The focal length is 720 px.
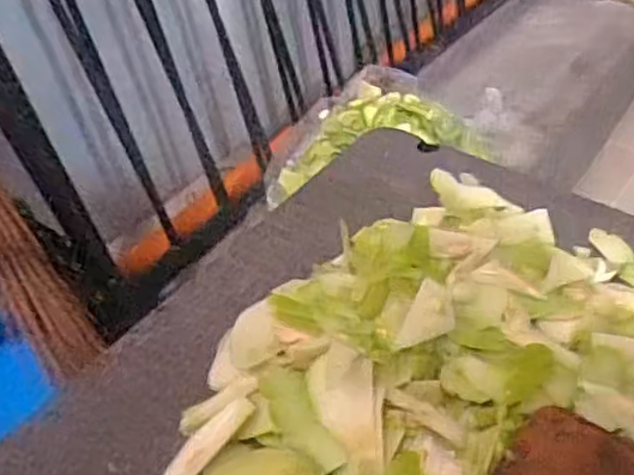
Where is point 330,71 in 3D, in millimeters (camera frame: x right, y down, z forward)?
(40, -371, 1648)

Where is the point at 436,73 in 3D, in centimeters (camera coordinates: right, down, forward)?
(34.5, -46.1, 200.8)

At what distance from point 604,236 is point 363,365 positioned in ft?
1.20

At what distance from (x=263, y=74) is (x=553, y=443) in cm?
107.3

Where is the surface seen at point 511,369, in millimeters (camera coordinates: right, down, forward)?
(191, 130, 677)

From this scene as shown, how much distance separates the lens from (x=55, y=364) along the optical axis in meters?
1.15

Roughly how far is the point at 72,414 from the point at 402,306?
323 millimetres

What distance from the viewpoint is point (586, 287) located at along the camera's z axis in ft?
2.44

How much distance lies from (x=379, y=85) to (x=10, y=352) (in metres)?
0.83

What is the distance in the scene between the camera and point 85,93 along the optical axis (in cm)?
128.8

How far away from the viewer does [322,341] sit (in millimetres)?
695

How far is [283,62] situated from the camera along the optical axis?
58.79 inches

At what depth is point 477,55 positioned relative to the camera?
2.10m

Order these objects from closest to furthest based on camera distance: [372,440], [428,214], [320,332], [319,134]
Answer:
1. [372,440]
2. [320,332]
3. [428,214]
4. [319,134]

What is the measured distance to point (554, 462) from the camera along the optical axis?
23.94 inches

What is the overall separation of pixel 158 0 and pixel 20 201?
0.46 m

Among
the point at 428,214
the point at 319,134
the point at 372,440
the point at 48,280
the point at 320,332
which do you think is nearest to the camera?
the point at 372,440

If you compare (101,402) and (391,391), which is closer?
(391,391)

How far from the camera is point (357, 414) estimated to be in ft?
2.10

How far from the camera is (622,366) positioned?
67.9cm

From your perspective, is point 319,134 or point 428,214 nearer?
point 428,214

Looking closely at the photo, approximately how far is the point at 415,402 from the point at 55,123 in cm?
91.1
